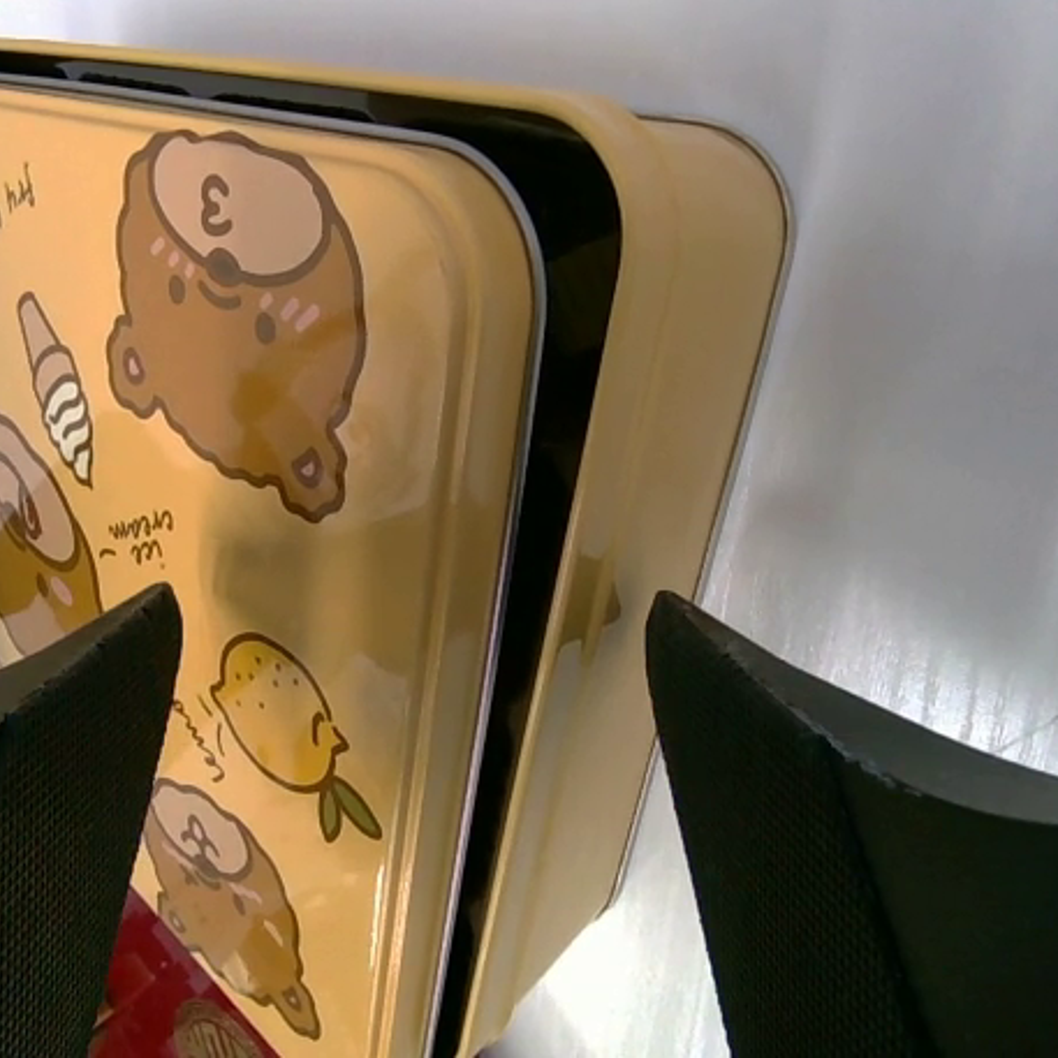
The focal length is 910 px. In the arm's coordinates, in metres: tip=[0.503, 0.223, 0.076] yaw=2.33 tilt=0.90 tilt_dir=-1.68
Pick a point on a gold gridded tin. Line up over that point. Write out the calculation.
Gold gridded tin: at (230, 339)
Spot straight below the gripper: (410, 611)
Offset right in the picture ≈ -0.009 m
Offset up in the picture ≈ 0.044 m
Picture right, in the arm's axes = (cos(yaw), sin(yaw)) = (cos(2.33), sin(2.33)) = (-0.688, 0.725)
Picture up, in the arm's axes = (-sin(yaw), cos(yaw)) = (-0.725, -0.688)
Move = offset right · picture right + offset up · picture up = -0.009 · (-0.688, 0.725) + 0.044 · (-0.725, -0.688) = (-0.026, -0.037) m
Goal = tip + move = (0.503, 0.223) + (-0.026, -0.037) = (0.477, 0.186) m
Distance to move = √((-0.026)² + (-0.037)²) = 0.045 m
Lined up before moving (within 0.02 m)? 0.045 ≥ 0.02, so no
